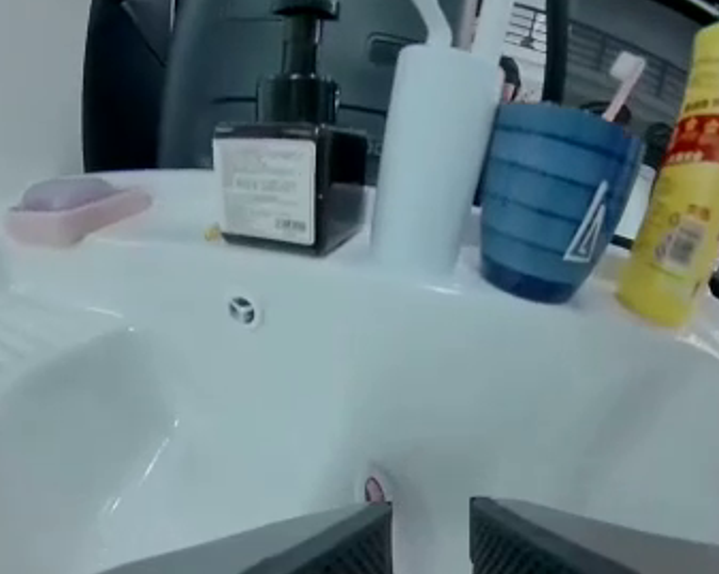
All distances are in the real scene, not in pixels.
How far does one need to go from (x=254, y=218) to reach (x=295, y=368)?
0.090 meters

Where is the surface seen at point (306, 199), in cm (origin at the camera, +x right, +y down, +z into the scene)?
(-2.7, -4.5, 16.9)

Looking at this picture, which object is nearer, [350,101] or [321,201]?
[321,201]

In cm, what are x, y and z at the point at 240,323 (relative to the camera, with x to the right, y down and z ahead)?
(-7.3, 2.0, 19.6)

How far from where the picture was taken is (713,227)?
0.390ft

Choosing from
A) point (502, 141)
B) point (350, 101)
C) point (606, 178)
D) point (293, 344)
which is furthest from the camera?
point (350, 101)

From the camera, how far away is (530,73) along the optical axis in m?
0.532

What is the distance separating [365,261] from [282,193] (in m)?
0.057

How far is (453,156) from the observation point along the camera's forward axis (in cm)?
15.4

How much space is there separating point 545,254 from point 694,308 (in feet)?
0.413

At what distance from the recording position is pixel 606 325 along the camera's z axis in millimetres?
143

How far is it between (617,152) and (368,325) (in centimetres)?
14.9

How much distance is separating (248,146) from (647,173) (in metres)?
0.680

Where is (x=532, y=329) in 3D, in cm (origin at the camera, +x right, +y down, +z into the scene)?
(9.1, 2.1, 15.4)

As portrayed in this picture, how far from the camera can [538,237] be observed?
139mm

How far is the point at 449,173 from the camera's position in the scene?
0.157 metres

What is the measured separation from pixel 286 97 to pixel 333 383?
16.1 cm

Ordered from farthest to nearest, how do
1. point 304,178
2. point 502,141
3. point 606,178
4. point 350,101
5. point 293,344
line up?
1. point 350,101
2. point 293,344
3. point 304,178
4. point 502,141
5. point 606,178

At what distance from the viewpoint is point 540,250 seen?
0.140 meters

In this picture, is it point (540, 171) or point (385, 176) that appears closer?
point (540, 171)

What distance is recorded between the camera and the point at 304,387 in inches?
7.89

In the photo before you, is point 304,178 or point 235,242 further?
point 235,242

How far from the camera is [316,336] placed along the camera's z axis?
187 millimetres
